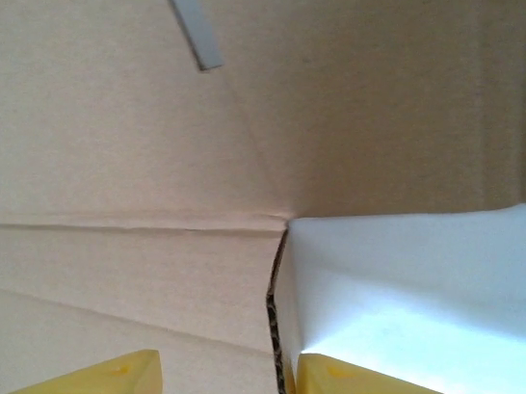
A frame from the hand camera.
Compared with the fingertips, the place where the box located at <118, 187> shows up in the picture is higher.
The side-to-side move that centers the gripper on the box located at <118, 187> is 5 centimeters to the left.
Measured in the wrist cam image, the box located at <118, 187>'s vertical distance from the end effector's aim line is 2 centimeters up.
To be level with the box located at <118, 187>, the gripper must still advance 8 centimeters.
